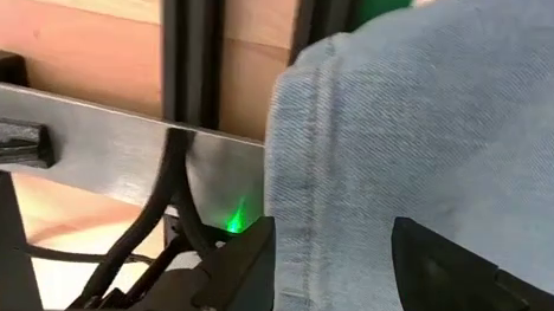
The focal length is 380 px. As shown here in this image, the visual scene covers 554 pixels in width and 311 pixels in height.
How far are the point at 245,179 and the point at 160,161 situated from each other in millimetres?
43

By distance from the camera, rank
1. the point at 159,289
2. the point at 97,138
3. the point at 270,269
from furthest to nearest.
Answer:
the point at 97,138, the point at 270,269, the point at 159,289

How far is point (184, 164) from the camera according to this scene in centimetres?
18.2

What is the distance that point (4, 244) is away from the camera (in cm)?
29.3

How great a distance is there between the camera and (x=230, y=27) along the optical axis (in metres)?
0.17

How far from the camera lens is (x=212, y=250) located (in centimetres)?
18.1

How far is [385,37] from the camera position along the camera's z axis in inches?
4.51

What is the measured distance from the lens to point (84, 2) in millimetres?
190

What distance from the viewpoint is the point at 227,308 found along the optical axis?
0.194 feet

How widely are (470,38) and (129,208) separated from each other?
21.0 centimetres

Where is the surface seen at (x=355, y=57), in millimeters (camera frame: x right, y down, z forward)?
(23, -29, 113)

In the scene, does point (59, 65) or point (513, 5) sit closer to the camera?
point (513, 5)

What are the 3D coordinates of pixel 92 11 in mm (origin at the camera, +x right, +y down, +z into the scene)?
(-90, -71, 191)

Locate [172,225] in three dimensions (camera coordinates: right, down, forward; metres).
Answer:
(-0.055, 0.037, 0.203)

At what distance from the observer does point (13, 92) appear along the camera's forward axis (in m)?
0.20

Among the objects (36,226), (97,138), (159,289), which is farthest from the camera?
(36,226)

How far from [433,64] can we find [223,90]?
0.342 ft

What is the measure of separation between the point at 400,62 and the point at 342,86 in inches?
0.73

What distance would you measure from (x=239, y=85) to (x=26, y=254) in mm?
231

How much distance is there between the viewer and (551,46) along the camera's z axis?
0.11m

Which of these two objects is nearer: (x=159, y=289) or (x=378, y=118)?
(x=159, y=289)

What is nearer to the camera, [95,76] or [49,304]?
[95,76]

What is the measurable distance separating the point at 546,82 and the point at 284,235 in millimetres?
94
